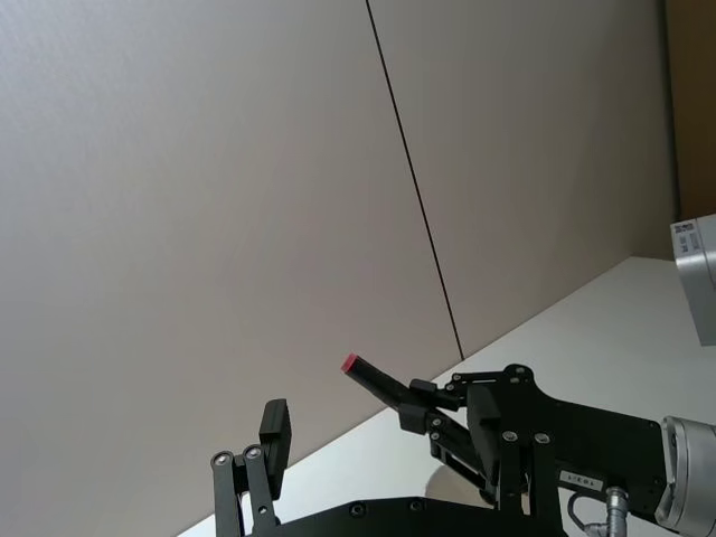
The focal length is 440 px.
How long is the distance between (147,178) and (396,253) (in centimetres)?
32.0

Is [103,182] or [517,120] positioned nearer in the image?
[103,182]

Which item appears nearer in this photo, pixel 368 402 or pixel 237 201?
pixel 237 201

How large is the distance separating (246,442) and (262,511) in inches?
17.04

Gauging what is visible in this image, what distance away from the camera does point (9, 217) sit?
0.408m

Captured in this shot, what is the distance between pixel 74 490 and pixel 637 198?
969 millimetres

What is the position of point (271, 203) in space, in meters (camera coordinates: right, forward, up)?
(-0.104, 0.521, 0.070)

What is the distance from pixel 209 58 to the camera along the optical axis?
1.554 feet

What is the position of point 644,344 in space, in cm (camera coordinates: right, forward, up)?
(38.9, 59.5, -11.2)

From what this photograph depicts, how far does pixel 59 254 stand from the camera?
43.0 centimetres

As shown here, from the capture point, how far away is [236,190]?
1.643 ft

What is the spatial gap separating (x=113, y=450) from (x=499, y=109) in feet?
2.193

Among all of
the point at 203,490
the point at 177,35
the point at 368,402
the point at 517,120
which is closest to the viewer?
the point at 177,35

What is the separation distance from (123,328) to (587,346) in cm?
59.9

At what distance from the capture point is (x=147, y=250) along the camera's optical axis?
1.527 ft

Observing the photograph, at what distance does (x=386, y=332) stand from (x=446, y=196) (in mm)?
213

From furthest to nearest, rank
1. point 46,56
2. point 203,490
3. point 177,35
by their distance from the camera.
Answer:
1. point 203,490
2. point 177,35
3. point 46,56

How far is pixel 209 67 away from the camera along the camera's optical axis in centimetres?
47.5

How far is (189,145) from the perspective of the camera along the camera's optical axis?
0.474 meters

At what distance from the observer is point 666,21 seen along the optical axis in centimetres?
79.0

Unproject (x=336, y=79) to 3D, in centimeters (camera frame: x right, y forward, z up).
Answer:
(-2.9, 54.1, 22.4)

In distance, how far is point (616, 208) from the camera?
802mm

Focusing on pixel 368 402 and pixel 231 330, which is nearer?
pixel 231 330
